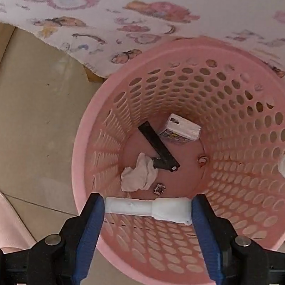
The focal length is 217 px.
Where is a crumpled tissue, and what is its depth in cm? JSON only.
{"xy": [139, 175], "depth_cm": 36.4}
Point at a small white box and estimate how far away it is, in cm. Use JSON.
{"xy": [180, 127], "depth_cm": 32.1}
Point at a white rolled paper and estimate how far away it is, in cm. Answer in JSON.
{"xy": [147, 208], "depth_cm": 11.8}
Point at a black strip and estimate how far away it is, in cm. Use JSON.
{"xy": [157, 145], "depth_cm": 36.9}
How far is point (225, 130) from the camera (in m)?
0.318
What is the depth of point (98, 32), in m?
0.149
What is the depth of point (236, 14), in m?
0.063
